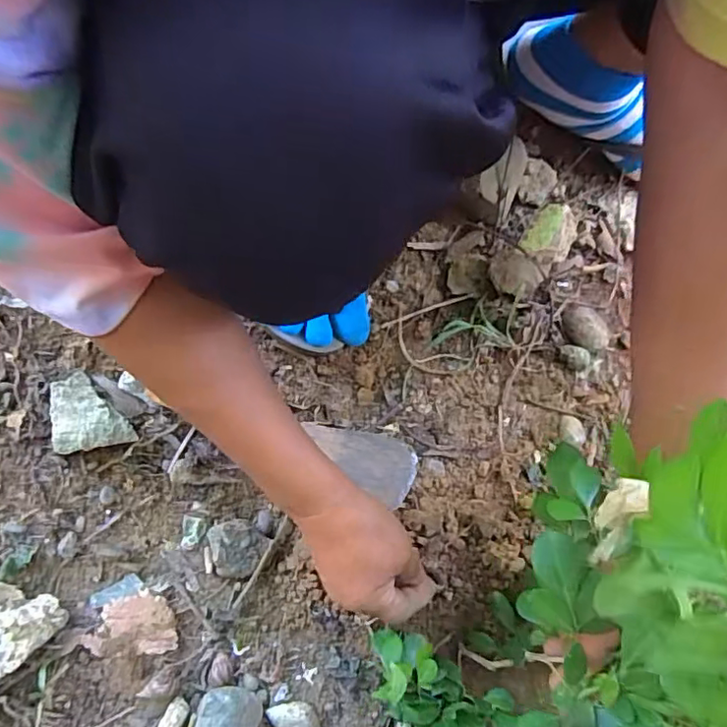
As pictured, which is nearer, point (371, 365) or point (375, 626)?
point (375, 626)

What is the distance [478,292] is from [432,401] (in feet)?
0.382

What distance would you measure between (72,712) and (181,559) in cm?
13.9

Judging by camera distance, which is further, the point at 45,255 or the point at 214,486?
the point at 214,486

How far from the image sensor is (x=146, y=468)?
0.480m

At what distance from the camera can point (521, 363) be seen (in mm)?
559

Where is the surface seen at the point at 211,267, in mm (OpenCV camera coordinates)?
(-61, -35, 232)

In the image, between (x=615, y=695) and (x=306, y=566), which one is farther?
(x=306, y=566)

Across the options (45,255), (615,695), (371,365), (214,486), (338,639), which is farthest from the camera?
(371,365)

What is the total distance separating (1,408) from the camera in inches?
18.60

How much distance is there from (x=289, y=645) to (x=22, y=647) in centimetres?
19.9

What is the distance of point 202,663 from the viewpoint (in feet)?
1.394

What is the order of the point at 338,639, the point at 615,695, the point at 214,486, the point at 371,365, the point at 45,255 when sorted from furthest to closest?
the point at 371,365
the point at 214,486
the point at 338,639
the point at 615,695
the point at 45,255

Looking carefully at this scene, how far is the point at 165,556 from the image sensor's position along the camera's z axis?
1.501 ft

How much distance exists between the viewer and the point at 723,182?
24.8 centimetres

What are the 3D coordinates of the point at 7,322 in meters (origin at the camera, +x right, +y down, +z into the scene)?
(-0.306, -0.030, 0.491)

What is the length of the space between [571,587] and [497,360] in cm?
28.8

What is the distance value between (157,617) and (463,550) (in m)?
0.262

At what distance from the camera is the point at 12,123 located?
0.207m

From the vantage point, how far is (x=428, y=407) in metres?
0.535

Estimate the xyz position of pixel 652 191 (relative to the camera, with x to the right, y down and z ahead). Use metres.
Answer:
(0.136, -0.077, 0.284)

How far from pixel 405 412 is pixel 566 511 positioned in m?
0.225

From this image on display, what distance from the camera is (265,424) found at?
0.346 m
